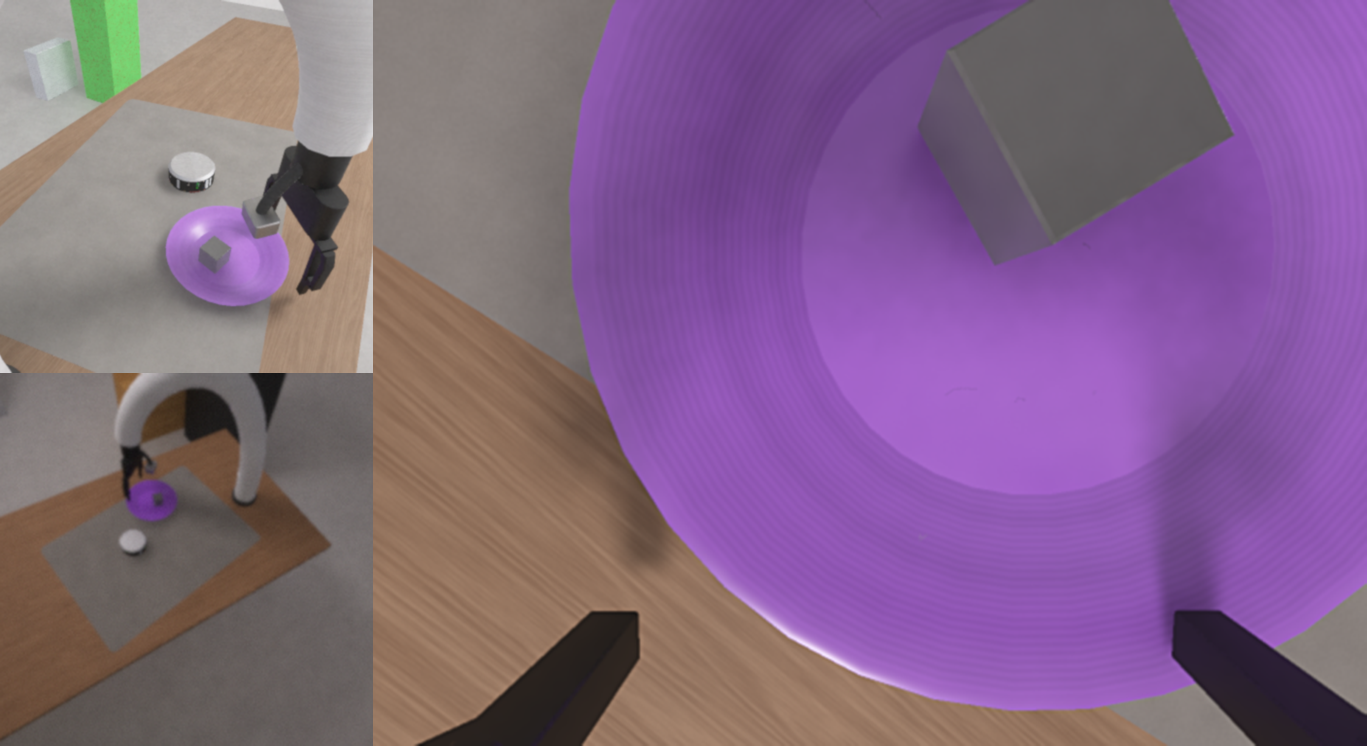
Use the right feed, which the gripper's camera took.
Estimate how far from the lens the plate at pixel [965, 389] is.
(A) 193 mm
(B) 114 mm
(B) 114 mm
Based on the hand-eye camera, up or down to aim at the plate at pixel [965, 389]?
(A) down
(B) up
(B) up
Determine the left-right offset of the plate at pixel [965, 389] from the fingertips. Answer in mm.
13 mm right
